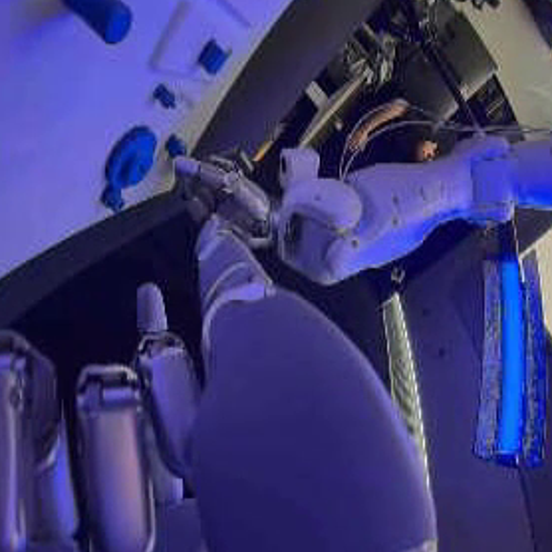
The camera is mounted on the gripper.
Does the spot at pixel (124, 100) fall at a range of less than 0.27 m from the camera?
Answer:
Yep
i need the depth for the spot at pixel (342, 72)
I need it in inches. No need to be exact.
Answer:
63
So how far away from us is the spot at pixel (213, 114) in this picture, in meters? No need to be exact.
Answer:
0.36
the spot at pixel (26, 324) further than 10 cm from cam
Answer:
Yep
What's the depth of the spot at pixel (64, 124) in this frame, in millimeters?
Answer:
141
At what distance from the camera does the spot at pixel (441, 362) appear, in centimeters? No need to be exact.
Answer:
176
